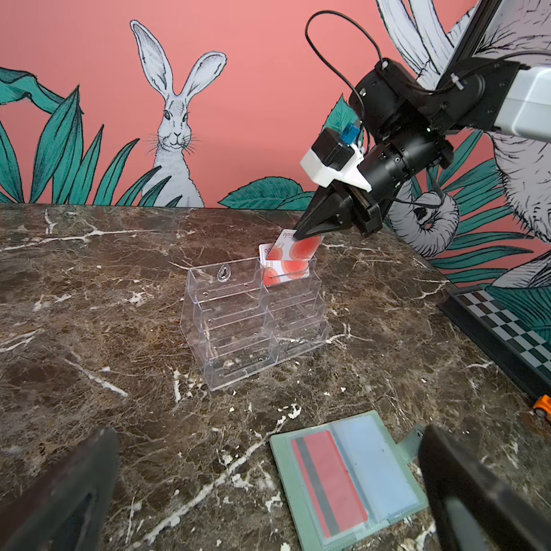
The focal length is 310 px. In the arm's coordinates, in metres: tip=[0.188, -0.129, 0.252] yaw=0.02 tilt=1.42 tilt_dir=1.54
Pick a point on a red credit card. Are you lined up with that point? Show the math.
Red credit card: at (339, 508)
Where the gripper would land, going straight down: below the image
Offset right in the image ≈ 0.149 m
Offset up in the image ≈ 0.070 m
Image right, in the arm's axes = (cos(yaw), sin(yaw)) = (cos(0.02), sin(0.02)) = (1.000, 0.020)
Image up, in the arm's axes = (-sin(yaw), cos(yaw)) = (-0.020, 1.000)
Move = offset right · image right + offset up · image up = 0.149 · (1.000, 0.020) + 0.070 · (-0.020, 1.000) = (0.148, 0.073) m
Target = tip + move = (0.188, -0.129) + (0.148, 0.073) = (0.336, -0.056) m
Distance to move = √(0.148² + 0.073²) = 0.165 m
Lined up (within 0.02 m)? 0.165 ≥ 0.02, so no
